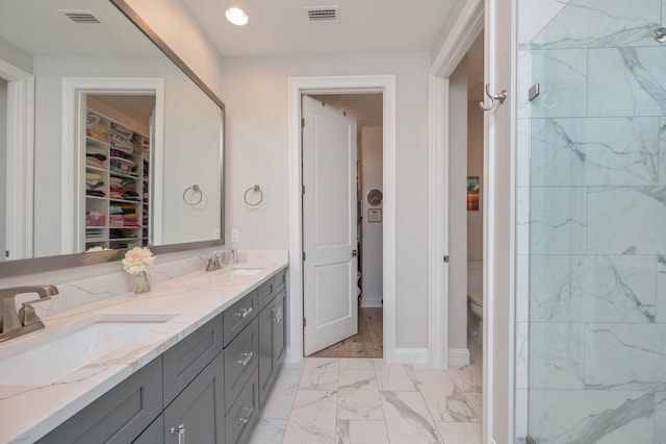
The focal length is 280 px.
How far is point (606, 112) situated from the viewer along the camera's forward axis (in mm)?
1114

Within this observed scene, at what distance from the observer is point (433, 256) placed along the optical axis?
224 centimetres

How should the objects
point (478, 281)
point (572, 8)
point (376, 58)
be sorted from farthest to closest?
point (478, 281)
point (376, 58)
point (572, 8)

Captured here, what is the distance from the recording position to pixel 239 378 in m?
1.31

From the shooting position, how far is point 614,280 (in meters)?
1.13

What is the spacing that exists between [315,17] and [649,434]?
2.77m

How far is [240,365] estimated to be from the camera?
4.36 ft

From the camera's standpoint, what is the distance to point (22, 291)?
790mm

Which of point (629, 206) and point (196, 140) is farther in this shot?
point (196, 140)

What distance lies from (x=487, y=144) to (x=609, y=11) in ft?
1.99

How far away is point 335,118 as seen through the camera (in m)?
2.68

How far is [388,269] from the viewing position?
233cm

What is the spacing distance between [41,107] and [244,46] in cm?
170

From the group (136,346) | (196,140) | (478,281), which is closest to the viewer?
(136,346)

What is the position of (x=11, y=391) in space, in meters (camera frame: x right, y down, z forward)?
(-0.62, 0.33, 0.54)

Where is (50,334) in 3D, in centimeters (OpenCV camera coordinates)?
(-84, 33, 83)

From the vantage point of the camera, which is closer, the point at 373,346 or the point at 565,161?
the point at 565,161

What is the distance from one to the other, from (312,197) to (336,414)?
5.28ft

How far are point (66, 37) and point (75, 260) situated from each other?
824 mm

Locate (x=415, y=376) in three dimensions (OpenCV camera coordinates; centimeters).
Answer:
(64, 120, 215)

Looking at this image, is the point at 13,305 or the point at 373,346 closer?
the point at 13,305

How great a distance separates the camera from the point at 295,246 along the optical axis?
235 cm

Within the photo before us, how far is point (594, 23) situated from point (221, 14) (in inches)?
81.3
